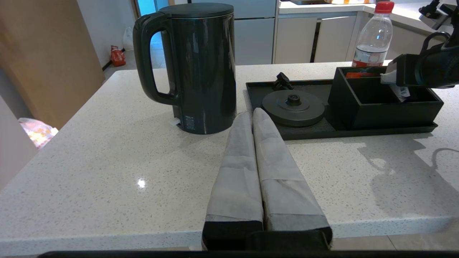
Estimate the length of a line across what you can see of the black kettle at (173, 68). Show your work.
Actual size ~ 17.5 cm
Opposite edges: (137, 70), (235, 67)
Size in the image = sqrt((235 - 137)**2 + (70 - 67)**2) = 98 px
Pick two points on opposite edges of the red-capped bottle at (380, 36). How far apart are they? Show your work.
Actual size ~ 6.5 cm
Opposite edges: (361, 30), (391, 40)
Size in the image = sqrt((391 - 361)**2 + (40 - 30)**2) = 32 px
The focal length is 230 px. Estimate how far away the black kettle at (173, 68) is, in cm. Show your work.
Depth = focal length * actual size / size in the image = 230 * 17.5 / 98 = 41.1 cm
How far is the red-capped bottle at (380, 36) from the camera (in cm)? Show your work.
Depth = focal length * actual size / size in the image = 230 * 6.5 / 32 = 46.7 cm
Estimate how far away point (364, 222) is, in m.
0.318
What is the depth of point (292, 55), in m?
1.981
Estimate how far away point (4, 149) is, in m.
1.371
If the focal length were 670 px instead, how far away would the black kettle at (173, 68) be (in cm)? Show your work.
Depth = focal length * actual size / size in the image = 670 * 17.5 / 98 = 119.6 cm
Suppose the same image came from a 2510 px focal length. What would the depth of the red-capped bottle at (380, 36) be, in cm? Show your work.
Depth = focal length * actual size / size in the image = 2510 * 6.5 / 32 = 509.8 cm
